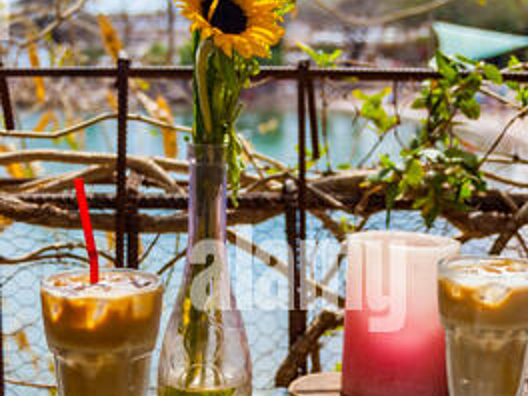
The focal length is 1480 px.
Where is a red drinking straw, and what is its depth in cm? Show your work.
Position in the image: (87, 229)
Edges: (79, 179), (97, 281)
Apparent span = √((97 − 79)² + (281 − 179)²) = 104 px
Actual span ≈ 7.3 cm
Depth = focal length × actual span / apparent span = 1480 × 7.3 / 104 = 103.9 cm
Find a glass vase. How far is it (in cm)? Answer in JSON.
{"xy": [207, 329], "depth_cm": 114.1}
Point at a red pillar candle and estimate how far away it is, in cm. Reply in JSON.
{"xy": [395, 321], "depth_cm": 122.4}
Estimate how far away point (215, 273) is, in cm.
113.5
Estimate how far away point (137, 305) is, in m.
1.011
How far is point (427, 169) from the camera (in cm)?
164.6
